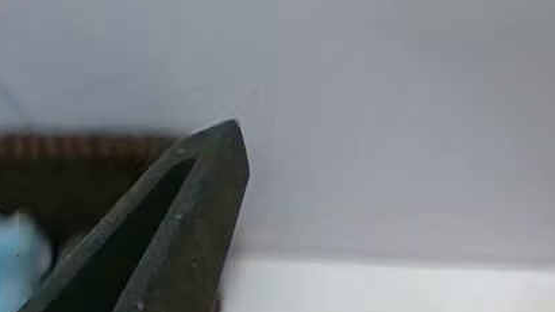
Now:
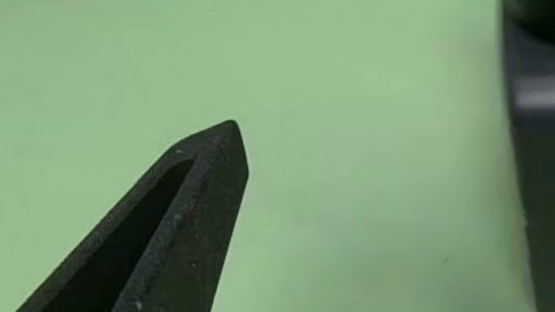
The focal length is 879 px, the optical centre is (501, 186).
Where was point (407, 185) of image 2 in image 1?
out of view
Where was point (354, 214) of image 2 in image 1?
out of view
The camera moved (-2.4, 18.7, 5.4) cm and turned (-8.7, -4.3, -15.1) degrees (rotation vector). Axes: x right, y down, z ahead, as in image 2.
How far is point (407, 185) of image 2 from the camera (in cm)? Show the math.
In image 1: out of view, so can't triangulate
Depth ≈ 29.3 cm
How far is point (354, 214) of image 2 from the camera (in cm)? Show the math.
In image 1: out of view, so can't triangulate
Depth ≈ 28.9 cm
